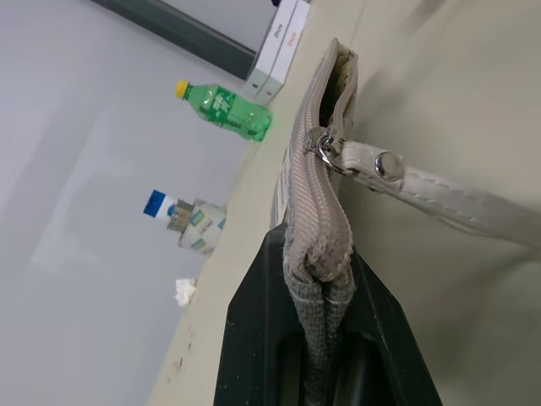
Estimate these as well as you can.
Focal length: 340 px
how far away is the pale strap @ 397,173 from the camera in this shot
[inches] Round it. 3 inches
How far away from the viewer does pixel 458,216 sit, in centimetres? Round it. 7 centimetres
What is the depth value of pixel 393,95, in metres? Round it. 0.19 metres
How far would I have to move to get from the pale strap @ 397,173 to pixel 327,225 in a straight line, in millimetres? 21 millimetres
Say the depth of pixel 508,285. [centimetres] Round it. 8 centimetres
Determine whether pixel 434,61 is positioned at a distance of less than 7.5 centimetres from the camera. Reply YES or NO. NO
